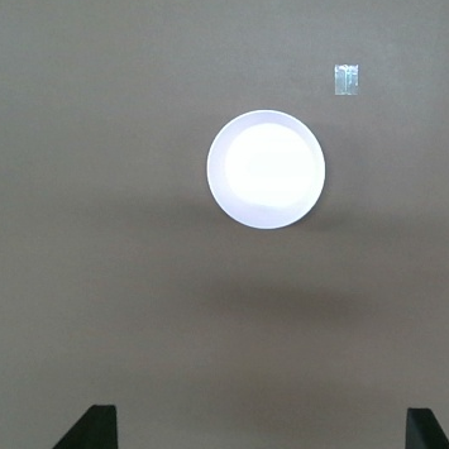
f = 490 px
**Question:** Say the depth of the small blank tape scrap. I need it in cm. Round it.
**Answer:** 52

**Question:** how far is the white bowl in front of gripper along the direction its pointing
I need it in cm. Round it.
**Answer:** 39

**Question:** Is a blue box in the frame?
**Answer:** no

